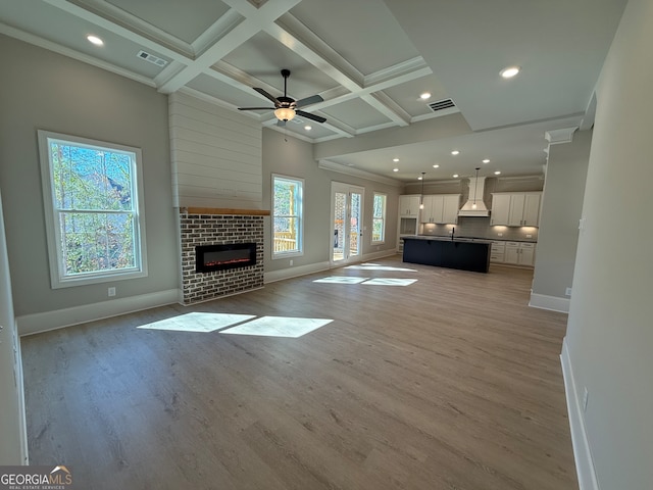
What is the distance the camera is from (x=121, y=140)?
144 inches

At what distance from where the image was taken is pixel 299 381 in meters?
2.36

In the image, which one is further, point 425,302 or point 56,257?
point 425,302

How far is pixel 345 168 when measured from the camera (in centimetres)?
748

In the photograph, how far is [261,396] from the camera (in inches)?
85.0

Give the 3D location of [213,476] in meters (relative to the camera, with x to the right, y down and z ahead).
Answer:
(-0.63, 1.29, 1.49)

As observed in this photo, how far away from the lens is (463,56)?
2.41 metres

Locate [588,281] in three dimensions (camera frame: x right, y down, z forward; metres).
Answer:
(1.98, 0.27, 2.01)

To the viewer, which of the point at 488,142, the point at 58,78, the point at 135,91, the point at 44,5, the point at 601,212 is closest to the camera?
the point at 601,212

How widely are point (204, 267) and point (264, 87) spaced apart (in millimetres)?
2988

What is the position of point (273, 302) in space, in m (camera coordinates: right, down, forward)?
(-0.88, 0.97, 4.47)

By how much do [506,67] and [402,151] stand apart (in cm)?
310

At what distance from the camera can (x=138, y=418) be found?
1.90 meters

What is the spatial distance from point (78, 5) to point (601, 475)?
4861 mm

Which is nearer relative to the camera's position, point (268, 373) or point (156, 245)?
point (268, 373)

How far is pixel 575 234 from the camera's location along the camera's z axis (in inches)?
163

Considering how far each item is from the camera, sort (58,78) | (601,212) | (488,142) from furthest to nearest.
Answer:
(488,142) > (58,78) > (601,212)

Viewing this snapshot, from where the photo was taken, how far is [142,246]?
396 centimetres

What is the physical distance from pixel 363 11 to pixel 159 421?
3.68 m

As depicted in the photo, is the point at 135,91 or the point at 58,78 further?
the point at 135,91

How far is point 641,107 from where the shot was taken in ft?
4.11

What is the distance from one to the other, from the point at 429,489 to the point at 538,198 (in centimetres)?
894

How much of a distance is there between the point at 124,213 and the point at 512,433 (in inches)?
194
